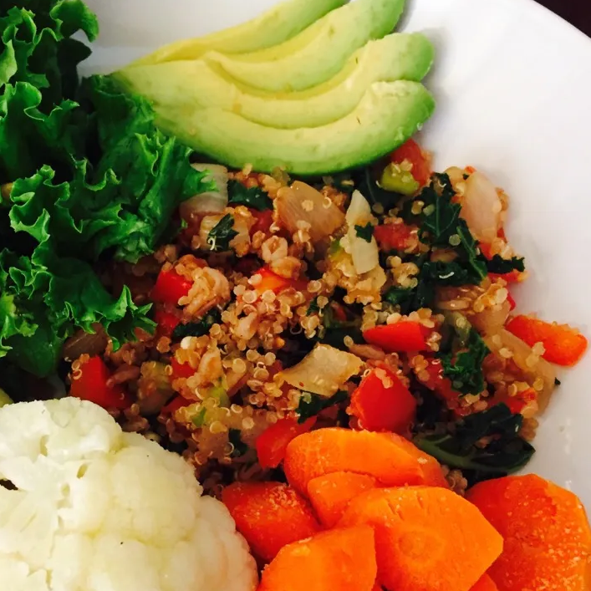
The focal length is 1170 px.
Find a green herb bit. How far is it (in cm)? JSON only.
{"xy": [481, 445], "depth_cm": 29.4}
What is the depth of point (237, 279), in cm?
30.2
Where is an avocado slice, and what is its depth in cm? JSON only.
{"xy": [292, 104], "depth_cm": 31.7}
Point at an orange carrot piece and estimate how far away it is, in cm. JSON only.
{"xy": [426, 540], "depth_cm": 25.4}
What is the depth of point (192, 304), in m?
0.295
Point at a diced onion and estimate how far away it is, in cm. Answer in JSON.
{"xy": [357, 243], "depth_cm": 29.7}
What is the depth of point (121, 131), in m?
0.300
